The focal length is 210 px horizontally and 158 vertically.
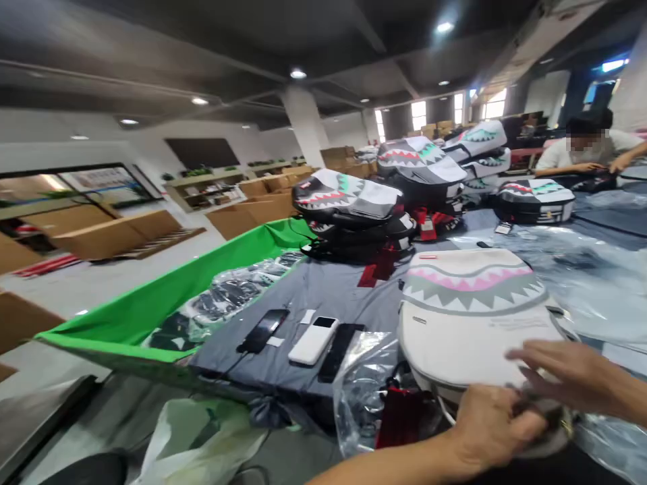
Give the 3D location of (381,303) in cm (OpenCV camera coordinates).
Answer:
(18.4, 25.8, 64.7)

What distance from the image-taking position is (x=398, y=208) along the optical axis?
2.619 ft

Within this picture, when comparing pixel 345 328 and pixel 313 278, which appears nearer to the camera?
pixel 345 328

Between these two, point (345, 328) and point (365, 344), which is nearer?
point (365, 344)

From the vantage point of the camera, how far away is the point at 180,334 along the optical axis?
5.844 ft

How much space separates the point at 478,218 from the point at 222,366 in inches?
52.19

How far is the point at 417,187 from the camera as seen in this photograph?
0.92 m

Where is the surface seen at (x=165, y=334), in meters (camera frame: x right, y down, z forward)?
(-1.100, 0.890, 1.882)

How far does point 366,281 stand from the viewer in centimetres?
76.4

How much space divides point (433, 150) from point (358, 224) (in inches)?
25.43

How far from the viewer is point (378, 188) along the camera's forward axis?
94.7 centimetres

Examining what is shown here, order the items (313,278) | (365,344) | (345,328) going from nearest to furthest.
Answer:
(365,344)
(345,328)
(313,278)

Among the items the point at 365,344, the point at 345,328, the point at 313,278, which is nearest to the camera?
the point at 365,344

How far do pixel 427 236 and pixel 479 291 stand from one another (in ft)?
1.75

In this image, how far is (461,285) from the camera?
1.510 ft

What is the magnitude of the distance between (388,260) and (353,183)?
0.49 meters

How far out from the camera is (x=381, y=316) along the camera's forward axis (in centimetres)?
60.0

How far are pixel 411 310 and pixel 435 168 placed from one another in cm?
85.5

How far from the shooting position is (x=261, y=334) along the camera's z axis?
0.67 metres

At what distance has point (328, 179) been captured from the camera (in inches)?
38.94

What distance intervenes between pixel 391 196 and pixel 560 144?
5.007 feet

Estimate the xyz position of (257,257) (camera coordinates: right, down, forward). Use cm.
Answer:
(-75.0, 24.4, 285.4)
